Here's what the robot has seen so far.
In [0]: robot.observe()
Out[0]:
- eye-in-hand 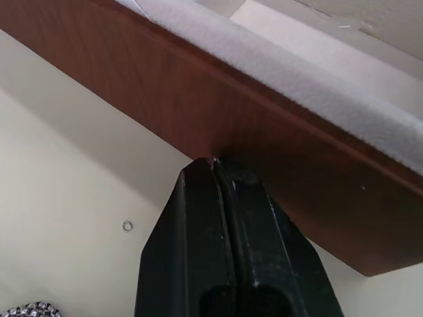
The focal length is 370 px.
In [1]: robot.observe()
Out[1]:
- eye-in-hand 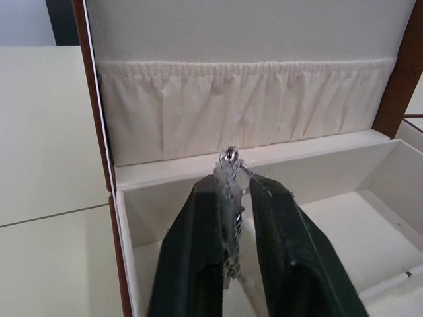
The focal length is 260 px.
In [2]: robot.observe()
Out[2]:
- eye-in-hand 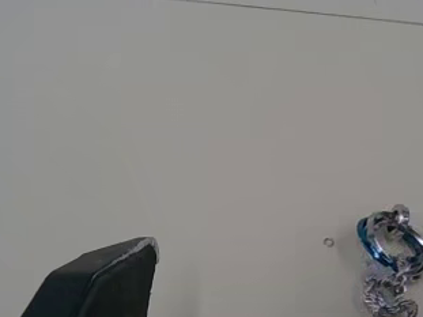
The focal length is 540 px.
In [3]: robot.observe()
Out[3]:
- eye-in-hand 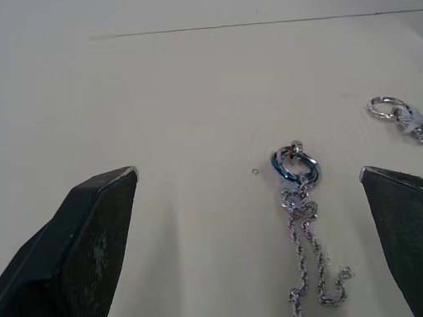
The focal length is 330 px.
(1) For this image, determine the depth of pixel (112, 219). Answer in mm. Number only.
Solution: 81
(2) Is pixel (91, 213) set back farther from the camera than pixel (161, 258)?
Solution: no
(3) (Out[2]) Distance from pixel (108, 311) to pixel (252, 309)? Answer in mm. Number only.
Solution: 69
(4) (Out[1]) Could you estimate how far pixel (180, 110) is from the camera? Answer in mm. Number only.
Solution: 148
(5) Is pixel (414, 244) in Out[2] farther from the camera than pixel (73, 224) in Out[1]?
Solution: no
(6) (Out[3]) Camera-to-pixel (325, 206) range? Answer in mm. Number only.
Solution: 140
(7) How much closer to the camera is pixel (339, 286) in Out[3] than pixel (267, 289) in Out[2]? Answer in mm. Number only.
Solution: 25
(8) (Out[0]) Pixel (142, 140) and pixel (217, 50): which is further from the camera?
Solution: pixel (142, 140)
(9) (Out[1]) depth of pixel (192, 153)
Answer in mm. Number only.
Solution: 165
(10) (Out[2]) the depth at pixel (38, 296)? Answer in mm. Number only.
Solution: 73
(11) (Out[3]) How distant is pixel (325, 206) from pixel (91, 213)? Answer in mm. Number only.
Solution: 103
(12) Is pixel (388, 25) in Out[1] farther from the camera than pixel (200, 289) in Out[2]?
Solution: yes
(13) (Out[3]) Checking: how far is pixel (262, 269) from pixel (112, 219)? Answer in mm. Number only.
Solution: 68
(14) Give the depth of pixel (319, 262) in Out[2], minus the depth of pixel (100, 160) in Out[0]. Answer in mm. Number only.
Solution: 36
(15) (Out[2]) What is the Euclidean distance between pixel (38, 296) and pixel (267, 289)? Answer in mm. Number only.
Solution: 82
